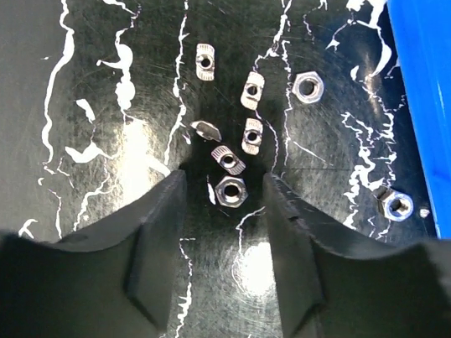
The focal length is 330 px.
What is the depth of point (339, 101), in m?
0.148
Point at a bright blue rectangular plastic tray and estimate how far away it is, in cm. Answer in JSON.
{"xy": [442, 10], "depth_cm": 11.1}
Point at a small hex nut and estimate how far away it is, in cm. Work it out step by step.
Pixel: (396, 205)
Edge pixels: (379, 199), (412, 212)
Size in pixels = √((412 − 379)² + (212 − 199)²) = 35 px
True size ≈ 1.6 cm
Depth = focal length × true size ÷ size in pixels = 330 × 1.6 ÷ 35 = 15.1 cm
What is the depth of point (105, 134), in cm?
14.9
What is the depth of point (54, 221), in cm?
15.5
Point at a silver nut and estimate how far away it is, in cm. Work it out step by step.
Pixel: (231, 193)
Edge pixels: (215, 192), (246, 192)
Size in pixels = 246 − 215 = 31 px
True size ≈ 1.4 cm
Depth = focal length × true size ÷ size in pixels = 330 × 1.4 ÷ 31 = 14.9 cm
